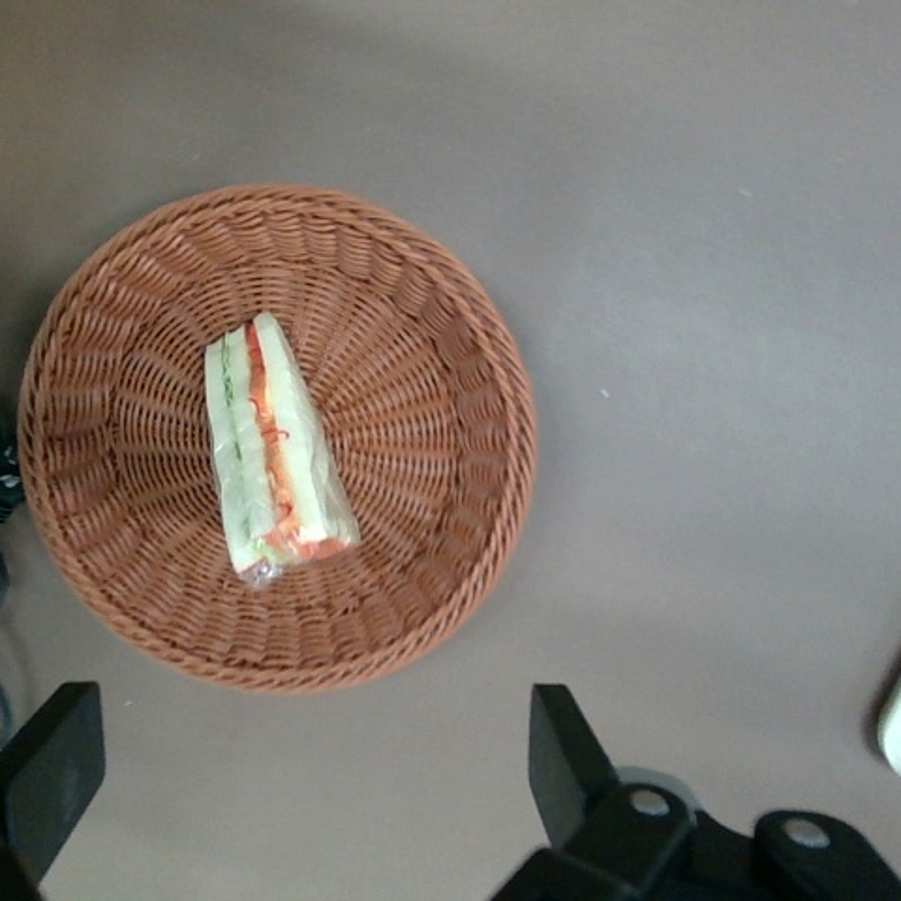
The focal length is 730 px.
> what's the side-to-side gap from the fingers to the round brown wicker basket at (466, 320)
a) 6.2 centimetres left
b) 6.2 centimetres right
b
> From the end effector's own viewpoint, up or down to point at the round brown wicker basket?
a) up
b) down
a
